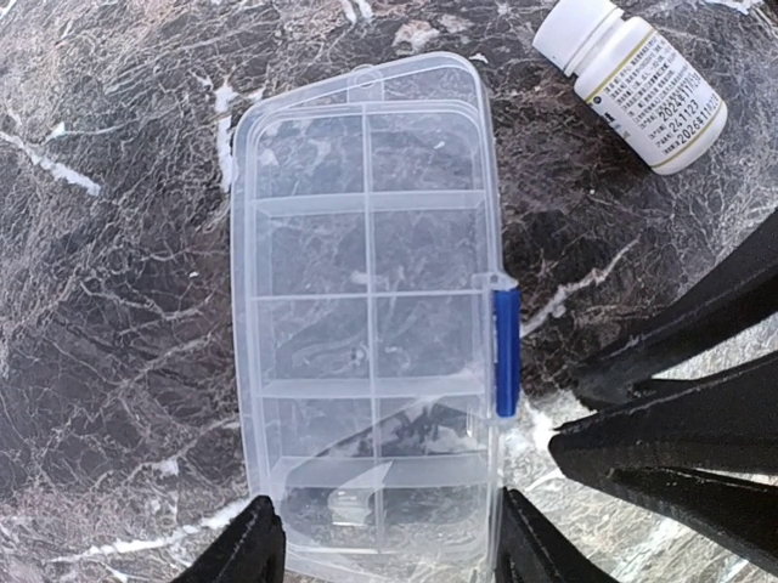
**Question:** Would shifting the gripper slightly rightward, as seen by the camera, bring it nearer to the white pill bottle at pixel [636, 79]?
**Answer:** yes

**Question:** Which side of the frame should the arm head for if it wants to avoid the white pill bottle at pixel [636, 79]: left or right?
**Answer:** left

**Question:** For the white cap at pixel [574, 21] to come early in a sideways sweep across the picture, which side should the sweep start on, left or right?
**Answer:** right

